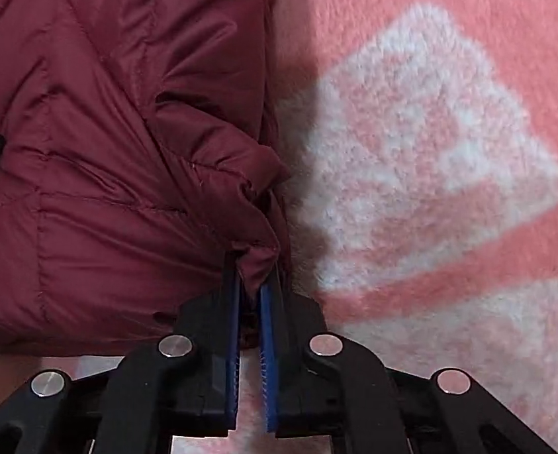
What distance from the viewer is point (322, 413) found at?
7.1 cm

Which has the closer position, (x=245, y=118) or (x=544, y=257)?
(x=544, y=257)

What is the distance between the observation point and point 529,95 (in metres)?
0.105

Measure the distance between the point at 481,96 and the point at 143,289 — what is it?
0.404 ft

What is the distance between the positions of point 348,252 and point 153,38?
0.094 metres

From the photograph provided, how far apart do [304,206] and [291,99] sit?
0.147 ft

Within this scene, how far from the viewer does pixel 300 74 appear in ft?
0.504

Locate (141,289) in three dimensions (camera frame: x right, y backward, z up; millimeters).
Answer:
(-43, -125, -21)

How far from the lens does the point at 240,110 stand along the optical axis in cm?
12.4

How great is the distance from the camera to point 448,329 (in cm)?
10.3

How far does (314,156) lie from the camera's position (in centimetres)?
14.0

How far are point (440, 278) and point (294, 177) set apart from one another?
6.2cm

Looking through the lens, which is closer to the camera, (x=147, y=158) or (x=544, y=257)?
(x=544, y=257)

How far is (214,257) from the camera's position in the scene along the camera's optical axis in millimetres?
124

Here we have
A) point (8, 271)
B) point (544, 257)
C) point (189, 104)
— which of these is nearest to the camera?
point (544, 257)

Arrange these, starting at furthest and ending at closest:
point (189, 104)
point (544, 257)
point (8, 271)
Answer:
point (8, 271)
point (189, 104)
point (544, 257)

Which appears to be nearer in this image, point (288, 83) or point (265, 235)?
point (265, 235)

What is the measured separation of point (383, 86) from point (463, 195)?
49 millimetres

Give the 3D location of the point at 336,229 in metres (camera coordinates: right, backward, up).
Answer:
(0.018, -0.129, -0.001)

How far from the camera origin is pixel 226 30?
11.9cm

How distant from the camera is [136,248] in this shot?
126 millimetres

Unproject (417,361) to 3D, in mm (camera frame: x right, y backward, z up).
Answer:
(38, -104, -38)

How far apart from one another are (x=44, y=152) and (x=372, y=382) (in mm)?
139
